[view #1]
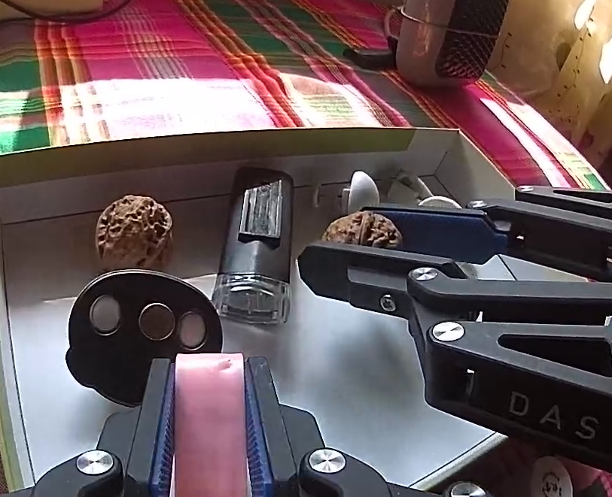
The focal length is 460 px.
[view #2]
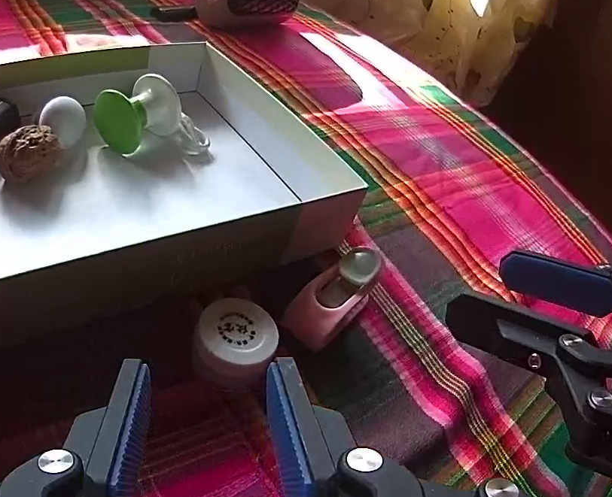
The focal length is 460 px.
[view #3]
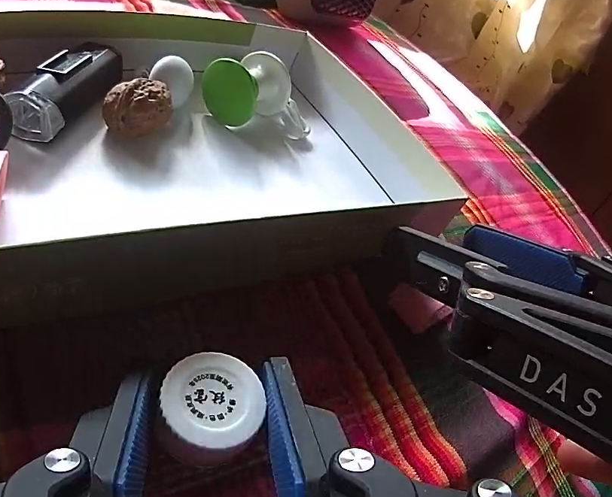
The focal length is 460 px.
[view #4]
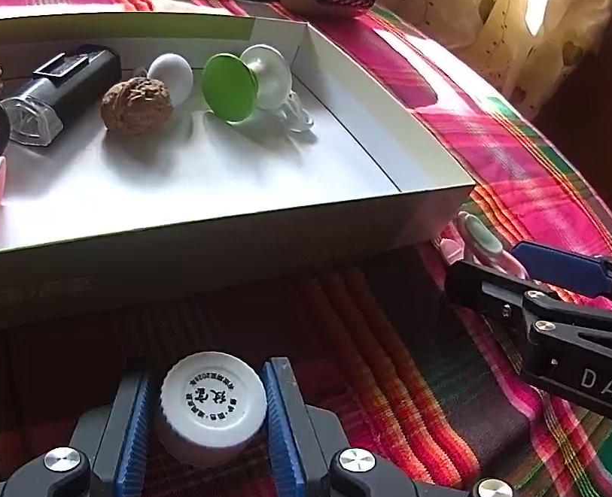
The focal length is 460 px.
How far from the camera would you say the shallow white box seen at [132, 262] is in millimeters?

116

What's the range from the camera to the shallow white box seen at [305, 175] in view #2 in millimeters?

222

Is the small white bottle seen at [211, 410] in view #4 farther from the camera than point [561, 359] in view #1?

Yep

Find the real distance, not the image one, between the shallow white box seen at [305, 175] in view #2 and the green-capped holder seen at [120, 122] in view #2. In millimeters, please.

92

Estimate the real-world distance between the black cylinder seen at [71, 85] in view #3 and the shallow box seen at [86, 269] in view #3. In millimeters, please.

99

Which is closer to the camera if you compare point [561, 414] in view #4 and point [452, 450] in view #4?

point [452, 450] in view #4

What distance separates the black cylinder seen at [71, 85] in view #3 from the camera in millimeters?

163

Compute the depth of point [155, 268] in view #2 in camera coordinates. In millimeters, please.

145

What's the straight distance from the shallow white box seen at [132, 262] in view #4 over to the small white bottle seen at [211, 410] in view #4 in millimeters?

44

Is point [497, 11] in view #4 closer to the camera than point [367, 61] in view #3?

Nope

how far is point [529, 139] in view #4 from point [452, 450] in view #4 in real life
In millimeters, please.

335

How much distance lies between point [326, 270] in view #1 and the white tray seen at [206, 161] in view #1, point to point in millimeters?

73

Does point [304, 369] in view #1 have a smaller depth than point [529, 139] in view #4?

Yep

